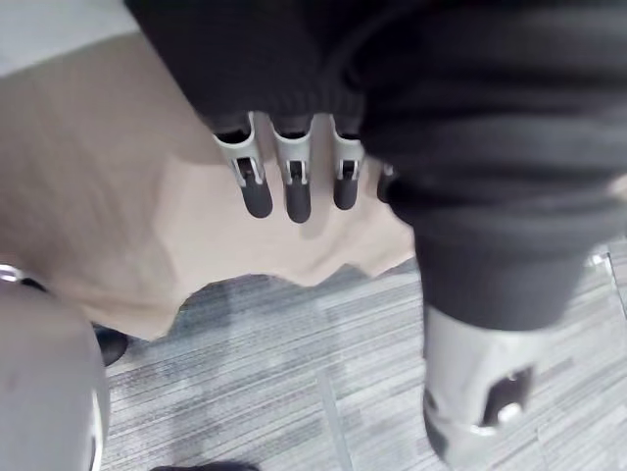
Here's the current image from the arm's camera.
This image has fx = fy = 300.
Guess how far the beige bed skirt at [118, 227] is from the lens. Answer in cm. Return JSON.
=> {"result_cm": 12.7}
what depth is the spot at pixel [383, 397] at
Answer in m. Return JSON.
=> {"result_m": 0.730}
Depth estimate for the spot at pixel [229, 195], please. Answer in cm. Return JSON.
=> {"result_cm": 14.2}
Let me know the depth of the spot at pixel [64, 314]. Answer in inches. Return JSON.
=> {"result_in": 6.8}
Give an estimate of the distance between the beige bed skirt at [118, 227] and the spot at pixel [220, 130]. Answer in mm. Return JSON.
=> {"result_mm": 68}
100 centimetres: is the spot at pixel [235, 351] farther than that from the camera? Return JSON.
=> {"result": false}
